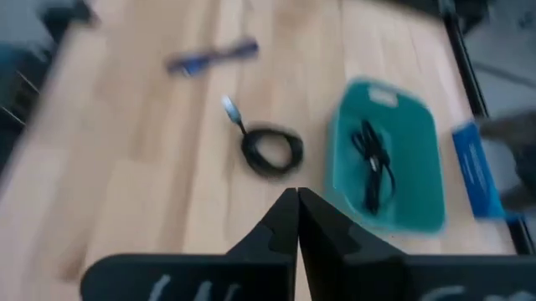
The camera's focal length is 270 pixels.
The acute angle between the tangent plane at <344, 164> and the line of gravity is 89°.
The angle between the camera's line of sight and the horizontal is 61°.
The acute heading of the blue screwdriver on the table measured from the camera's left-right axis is 34°.
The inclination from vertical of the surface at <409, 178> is 10°.
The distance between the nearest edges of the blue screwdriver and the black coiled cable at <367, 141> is 20 centimetres.
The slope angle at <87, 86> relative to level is 0°.
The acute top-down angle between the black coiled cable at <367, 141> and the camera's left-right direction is 88°.
